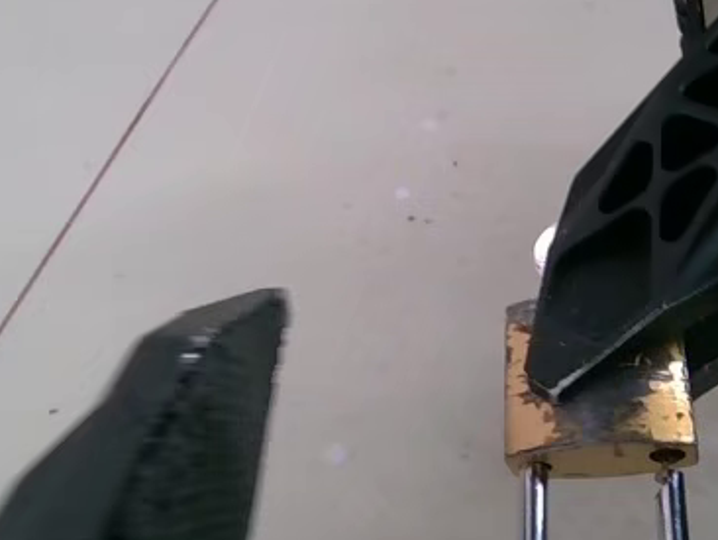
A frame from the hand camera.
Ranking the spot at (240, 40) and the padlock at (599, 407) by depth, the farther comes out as the spot at (240, 40).
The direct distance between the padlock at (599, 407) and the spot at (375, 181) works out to 6.2 inches.
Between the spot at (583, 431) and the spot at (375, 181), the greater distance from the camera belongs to the spot at (375, 181).
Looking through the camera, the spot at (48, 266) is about 9.2 inches away.
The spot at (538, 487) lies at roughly 3.9 inches from the camera.
